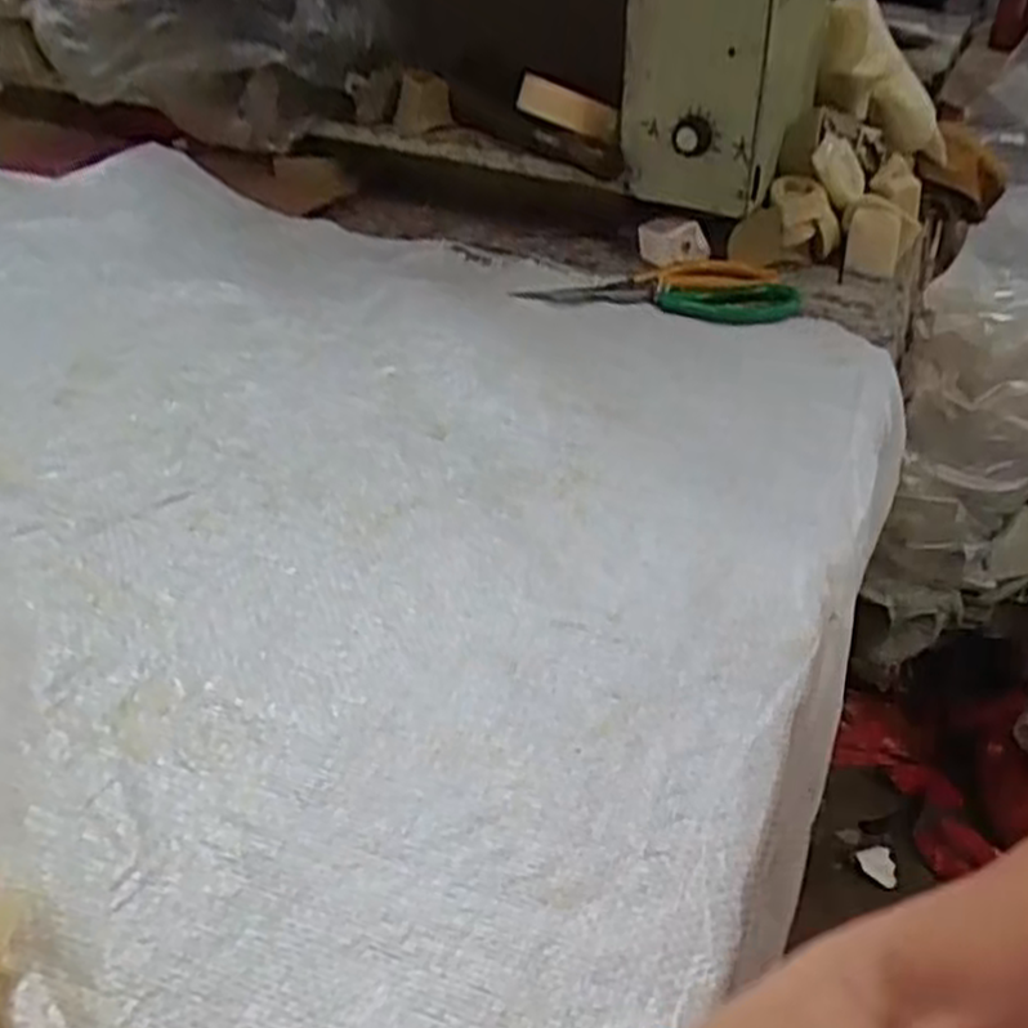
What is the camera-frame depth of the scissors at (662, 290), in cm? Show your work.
Edge pixels: (527, 290), (783, 321)
Actual size parallel to the image plane ≈ 17.7 cm
Size in pixels = sqrt((783 - 527)^2 + (321 - 290)^2) = 258 px
Focal length ≈ 1030 px
Depth = focal length * actual size / size in pixels = 1030 * 17.7 / 258 = 70.7 cm
